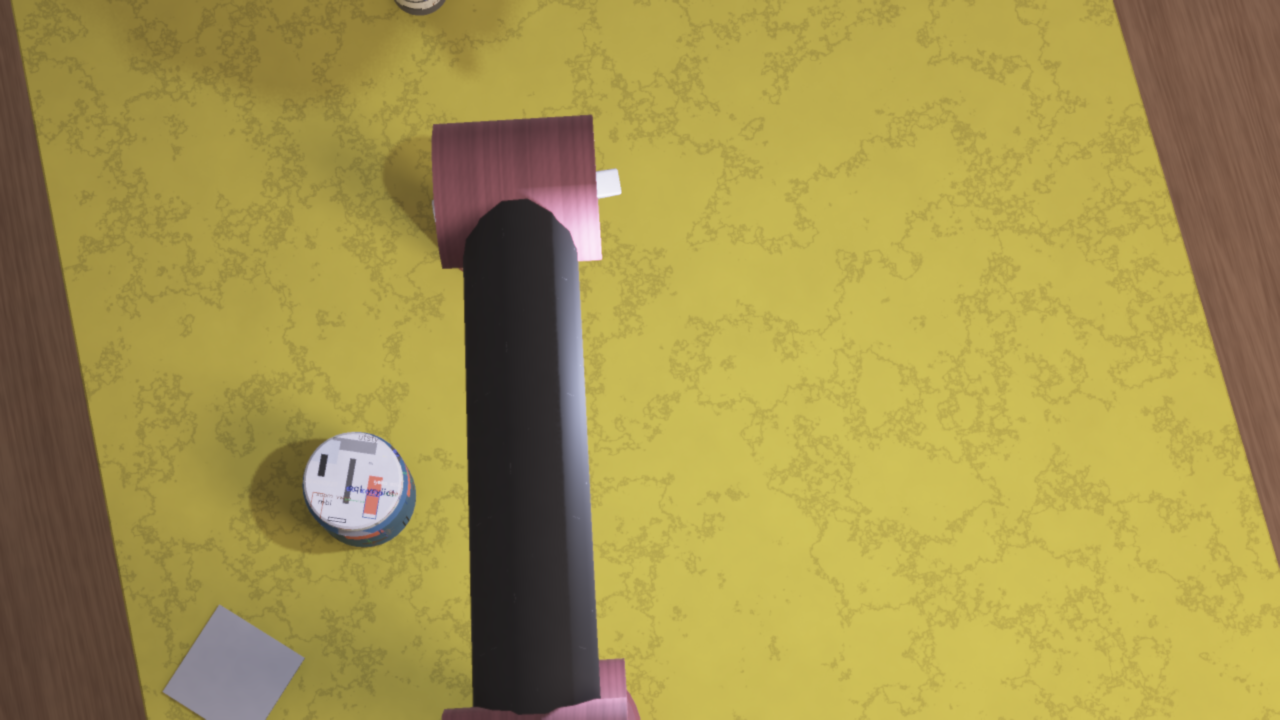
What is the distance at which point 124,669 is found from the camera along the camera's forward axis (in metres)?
2.615

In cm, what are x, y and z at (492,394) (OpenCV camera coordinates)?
(-8.5, 2.0, 132.9)

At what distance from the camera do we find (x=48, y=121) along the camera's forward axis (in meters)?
2.023

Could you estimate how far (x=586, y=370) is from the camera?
1977 millimetres

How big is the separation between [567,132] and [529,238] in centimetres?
7.4

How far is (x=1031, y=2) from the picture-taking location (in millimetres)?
2047

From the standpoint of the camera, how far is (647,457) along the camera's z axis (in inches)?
77.24

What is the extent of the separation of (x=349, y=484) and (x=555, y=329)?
0.555m

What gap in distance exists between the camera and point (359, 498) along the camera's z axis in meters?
1.859

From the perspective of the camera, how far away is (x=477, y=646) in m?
1.264

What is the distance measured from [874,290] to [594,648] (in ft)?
2.581

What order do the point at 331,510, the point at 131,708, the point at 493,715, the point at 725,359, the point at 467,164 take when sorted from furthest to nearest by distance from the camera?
the point at 131,708
the point at 725,359
the point at 331,510
the point at 467,164
the point at 493,715

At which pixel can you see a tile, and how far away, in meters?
(233, 671), 1.920 meters

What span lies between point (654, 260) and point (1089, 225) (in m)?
0.377

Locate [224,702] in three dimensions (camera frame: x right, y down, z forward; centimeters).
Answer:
(-34.3, 28.3, 191.5)

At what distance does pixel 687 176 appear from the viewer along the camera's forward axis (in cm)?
201.3

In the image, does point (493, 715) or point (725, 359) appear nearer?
point (493, 715)

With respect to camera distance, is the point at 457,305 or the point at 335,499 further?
the point at 457,305
